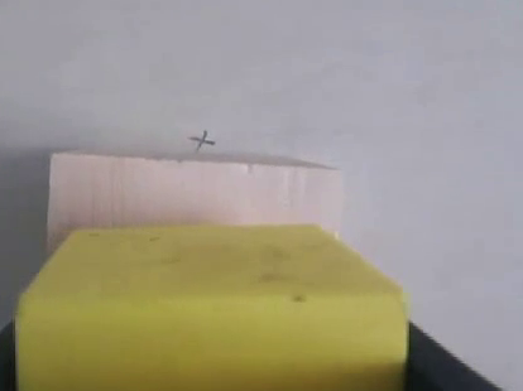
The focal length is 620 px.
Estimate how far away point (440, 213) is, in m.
0.247
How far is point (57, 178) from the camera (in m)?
0.164
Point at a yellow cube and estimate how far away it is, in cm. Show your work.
Position in the image: (210, 368)
Edges: (18, 370), (403, 370)
Apparent span = 403 - 18 = 385 px
Real span ≈ 5.5 cm
Depth = focal length × real span / apparent span = 620 × 5.5 / 385 = 8.9 cm
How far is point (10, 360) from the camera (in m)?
0.095
